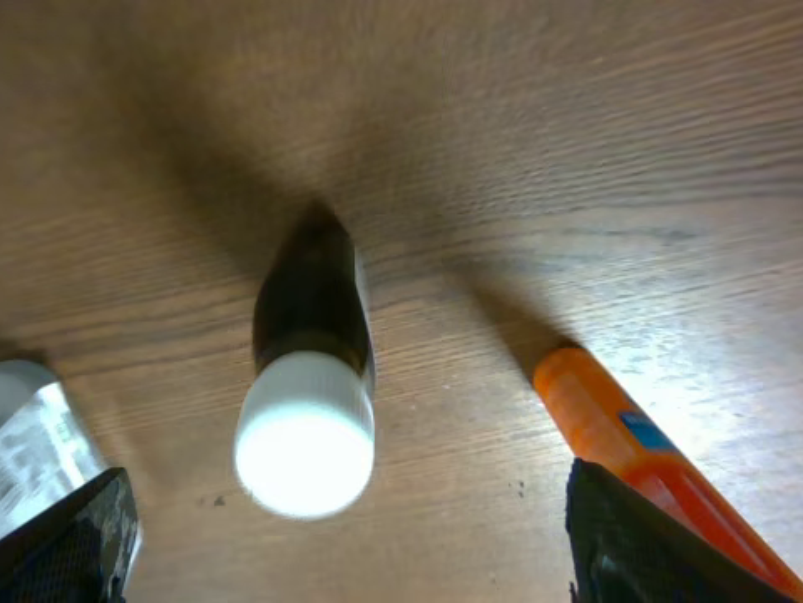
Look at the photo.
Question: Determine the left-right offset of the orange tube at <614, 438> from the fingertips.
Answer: right by 4in

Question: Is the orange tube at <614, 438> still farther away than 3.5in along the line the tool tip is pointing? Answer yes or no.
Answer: no

